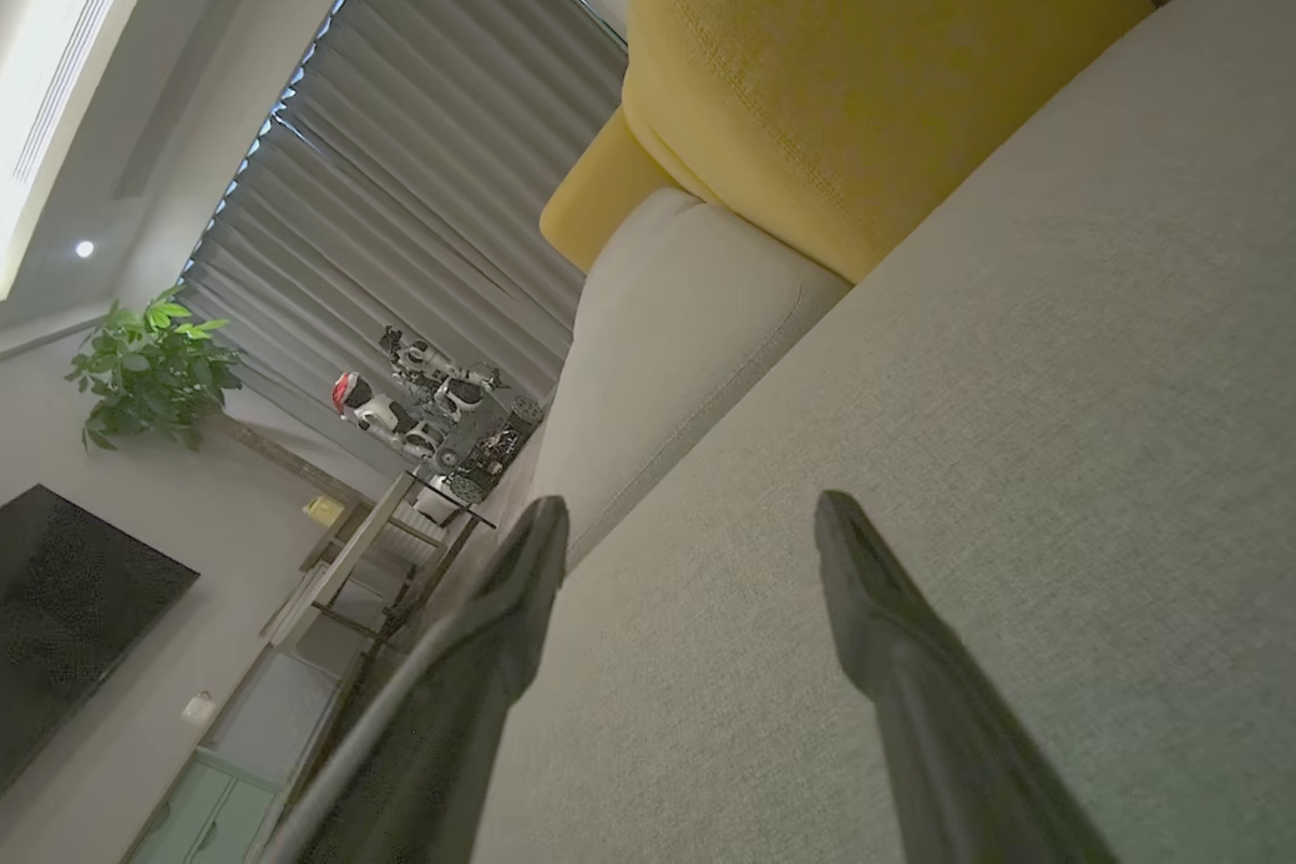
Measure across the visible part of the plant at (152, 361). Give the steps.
Physical size ≈ 67.6 cm
Edges: (152, 301), (154, 433)
Apparent size = √((154 − 152)² + (433 − 301)²) = 132 px
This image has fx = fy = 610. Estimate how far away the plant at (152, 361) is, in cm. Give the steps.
Depth = focal length × physical size ÷ apparent size = 610 × 67.6 ÷ 132 = 312.4 cm
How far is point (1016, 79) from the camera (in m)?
0.473
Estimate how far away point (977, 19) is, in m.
0.452
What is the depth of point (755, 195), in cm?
71.2
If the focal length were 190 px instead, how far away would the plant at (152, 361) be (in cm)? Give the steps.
Depth = focal length × physical size ÷ apparent size = 190 × 67.6 ÷ 132 = 97.3 cm
